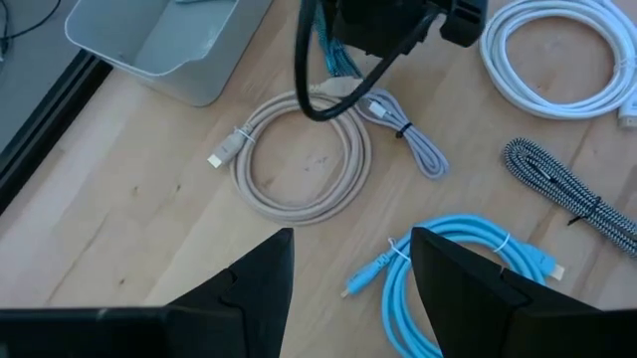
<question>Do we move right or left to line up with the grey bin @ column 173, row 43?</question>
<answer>Left.</answer>
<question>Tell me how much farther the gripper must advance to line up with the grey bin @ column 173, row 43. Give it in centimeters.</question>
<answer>32.3 centimeters.</answer>
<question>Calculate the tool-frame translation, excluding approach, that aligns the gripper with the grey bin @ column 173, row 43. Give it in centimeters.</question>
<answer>18.9 centimeters to the left and 8.2 centimeters up.</answer>
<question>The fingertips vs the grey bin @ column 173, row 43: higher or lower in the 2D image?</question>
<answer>Lower.</answer>
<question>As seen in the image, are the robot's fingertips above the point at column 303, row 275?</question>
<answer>Yes.</answer>
